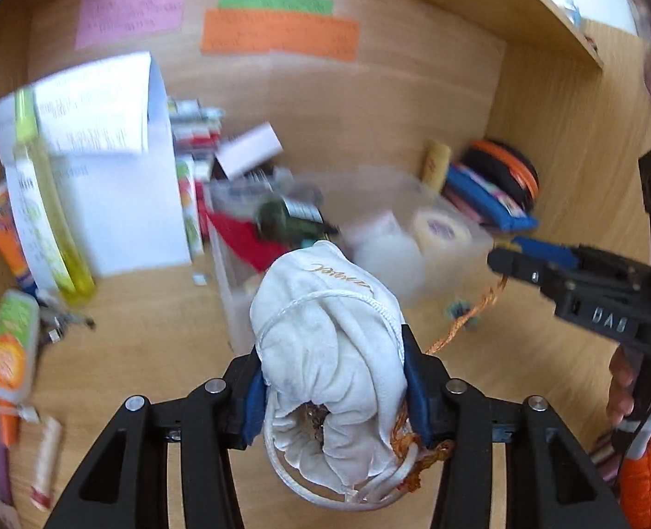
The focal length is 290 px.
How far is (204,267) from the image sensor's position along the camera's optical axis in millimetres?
285

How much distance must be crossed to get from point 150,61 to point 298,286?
176 millimetres

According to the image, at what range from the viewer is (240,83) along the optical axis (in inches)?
11.74

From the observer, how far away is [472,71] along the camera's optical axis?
1.244 ft

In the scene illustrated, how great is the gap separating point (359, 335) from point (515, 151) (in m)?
0.486

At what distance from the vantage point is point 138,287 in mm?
248

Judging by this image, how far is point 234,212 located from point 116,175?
0.456ft

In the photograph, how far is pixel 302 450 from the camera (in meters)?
0.090

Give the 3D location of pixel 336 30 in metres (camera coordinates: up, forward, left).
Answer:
(0.313, 0.285, -0.011)

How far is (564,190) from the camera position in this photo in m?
0.341

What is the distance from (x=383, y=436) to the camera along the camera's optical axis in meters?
0.080

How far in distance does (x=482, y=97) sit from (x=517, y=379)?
0.501 meters

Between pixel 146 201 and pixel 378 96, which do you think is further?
pixel 378 96

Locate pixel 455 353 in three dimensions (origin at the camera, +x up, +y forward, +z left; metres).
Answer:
(-0.083, 0.234, -0.119)

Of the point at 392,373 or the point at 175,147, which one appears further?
the point at 175,147

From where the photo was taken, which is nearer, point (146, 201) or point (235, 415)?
point (235, 415)

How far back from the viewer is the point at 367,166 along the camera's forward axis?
0.450 meters

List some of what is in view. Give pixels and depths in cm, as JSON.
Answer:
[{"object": "white drawstring pouch", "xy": [332, 331], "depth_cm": 9.0}]
